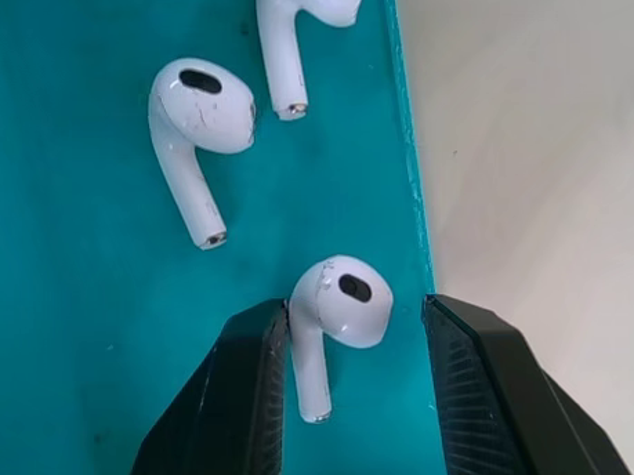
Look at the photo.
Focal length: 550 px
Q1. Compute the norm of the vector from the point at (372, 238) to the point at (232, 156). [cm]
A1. 3.5cm

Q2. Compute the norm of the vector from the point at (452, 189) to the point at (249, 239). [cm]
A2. 4.7cm

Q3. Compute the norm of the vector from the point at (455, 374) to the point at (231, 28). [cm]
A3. 8.0cm

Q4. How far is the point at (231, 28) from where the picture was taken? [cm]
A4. 11.3cm

